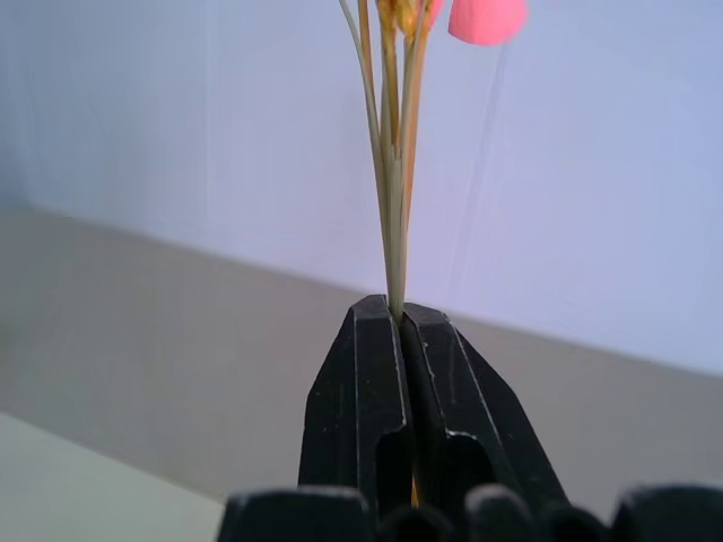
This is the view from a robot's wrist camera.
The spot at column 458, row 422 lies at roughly 6 centimetres from the camera.
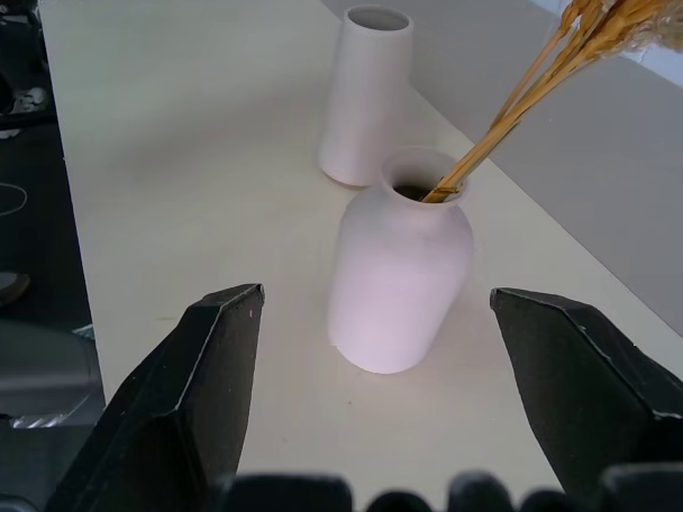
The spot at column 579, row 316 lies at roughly 7 centimetres from the camera.
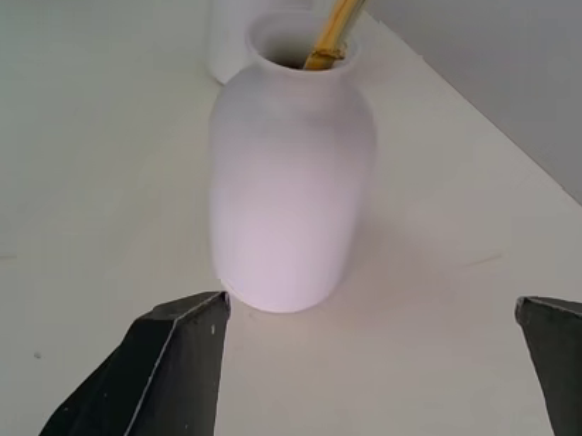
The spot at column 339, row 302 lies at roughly 31 centimetres from the camera.
